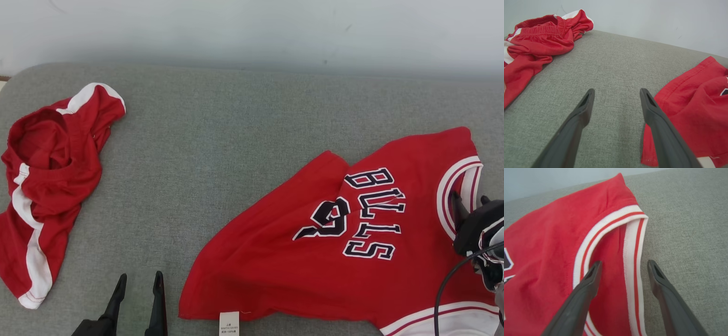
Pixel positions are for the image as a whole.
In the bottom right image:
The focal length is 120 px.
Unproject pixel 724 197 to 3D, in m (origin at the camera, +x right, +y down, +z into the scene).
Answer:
(0.164, -0.083, 0.151)

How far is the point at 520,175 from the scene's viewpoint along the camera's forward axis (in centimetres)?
36.2

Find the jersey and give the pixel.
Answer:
(549, 244)

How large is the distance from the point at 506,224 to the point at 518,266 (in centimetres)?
11.6

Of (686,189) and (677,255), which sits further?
(686,189)

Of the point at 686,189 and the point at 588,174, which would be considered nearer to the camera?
the point at 686,189

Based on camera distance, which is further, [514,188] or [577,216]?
[514,188]

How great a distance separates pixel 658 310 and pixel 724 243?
10.7cm

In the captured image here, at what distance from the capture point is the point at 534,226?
130mm

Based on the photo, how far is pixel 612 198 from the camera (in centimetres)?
11.9

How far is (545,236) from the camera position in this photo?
0.12 meters

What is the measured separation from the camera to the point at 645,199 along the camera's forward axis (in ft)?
0.56

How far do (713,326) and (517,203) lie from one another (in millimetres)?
332

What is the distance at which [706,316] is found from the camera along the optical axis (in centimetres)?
8.9

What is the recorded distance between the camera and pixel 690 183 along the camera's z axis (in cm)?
17.7

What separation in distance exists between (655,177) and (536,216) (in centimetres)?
20.2

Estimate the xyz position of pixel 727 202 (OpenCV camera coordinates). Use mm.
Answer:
(161, -72, 145)

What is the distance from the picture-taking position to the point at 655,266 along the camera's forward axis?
90 millimetres
